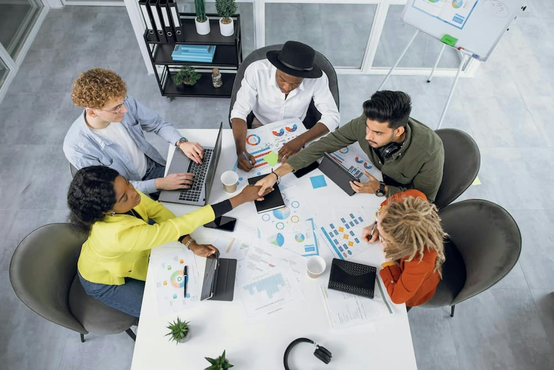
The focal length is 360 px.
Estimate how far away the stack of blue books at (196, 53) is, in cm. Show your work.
Edges: (172, 52), (214, 54)
Physical size: about 37.7 cm
Size in the image = sqrt((214 - 172)^2 + (54 - 52)^2) = 42 px
Depth = focal length * physical size / size in the image = 360 * 37.7 / 42 = 323.1 cm
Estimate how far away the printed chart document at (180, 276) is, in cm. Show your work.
Edges: (177, 247), (177, 312)
Physical size: about 30.6 cm
Size in the image = 312 - 247 = 65 px
Depth = focal length * physical size / size in the image = 360 * 30.6 / 65 = 169.5 cm
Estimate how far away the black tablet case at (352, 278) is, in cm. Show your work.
Edges: (330, 273), (375, 282)
Physical size: about 21.8 cm
Size in the image = sqrt((375 - 330)^2 + (282 - 273)^2) = 46 px
Depth = focal length * physical size / size in the image = 360 * 21.8 / 46 = 170.6 cm
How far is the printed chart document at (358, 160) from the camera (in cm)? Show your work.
Edges: (342, 147), (381, 181)
Physical size: about 31.0 cm
Size in the image = sqrt((381 - 342)^2 + (181 - 147)^2) = 52 px
Depth = focal length * physical size / size in the image = 360 * 31.0 / 52 = 214.6 cm
